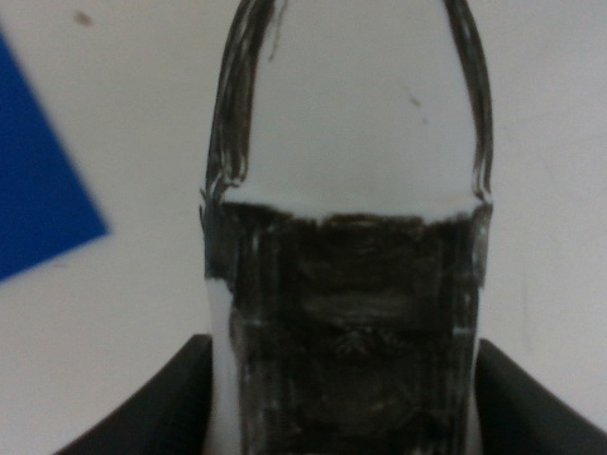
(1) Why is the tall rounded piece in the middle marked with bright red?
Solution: Its markings are not red; they are black or very dark brown.
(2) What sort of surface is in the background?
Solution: It is a pale, whitish surface with a few small dark marks on it.
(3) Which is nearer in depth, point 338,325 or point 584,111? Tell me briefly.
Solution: The nearer one is point 338,325.
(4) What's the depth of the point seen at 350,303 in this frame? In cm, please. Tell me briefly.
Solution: 8.1 centimeters.
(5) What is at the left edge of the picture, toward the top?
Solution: It is the corner of a plain blue item with straight edges.
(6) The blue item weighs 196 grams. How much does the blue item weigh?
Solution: The blue item weighs 196 grams.
